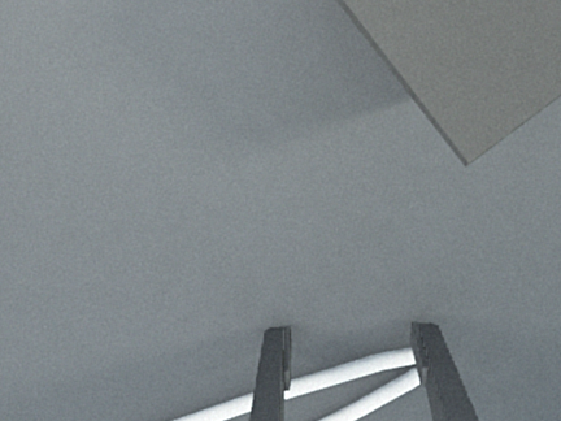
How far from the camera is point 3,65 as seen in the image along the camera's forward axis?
0.359 feet

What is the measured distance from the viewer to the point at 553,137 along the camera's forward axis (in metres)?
0.12

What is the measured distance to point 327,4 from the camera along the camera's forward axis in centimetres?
10.4

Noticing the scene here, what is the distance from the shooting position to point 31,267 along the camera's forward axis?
0.436 feet

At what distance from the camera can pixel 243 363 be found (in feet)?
0.49

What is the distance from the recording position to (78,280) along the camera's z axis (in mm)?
135

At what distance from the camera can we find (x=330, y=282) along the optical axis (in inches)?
5.40

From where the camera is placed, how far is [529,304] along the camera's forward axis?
0.14 meters

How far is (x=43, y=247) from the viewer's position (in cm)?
13.0
